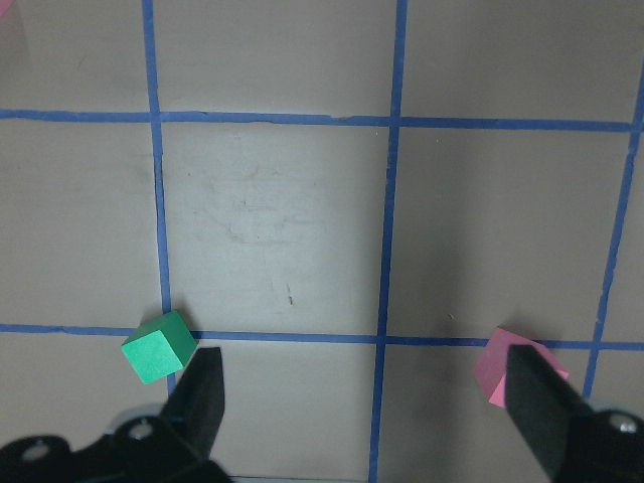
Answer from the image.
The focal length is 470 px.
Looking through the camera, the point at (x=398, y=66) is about 453 mm away.
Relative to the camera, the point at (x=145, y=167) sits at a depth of 481 mm.
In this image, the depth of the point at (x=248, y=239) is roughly 498 mm.
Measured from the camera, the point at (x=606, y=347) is 524 mm away.
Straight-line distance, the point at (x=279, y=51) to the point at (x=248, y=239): 190 mm.
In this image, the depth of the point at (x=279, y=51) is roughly 451 mm.
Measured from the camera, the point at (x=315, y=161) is 477 mm away.
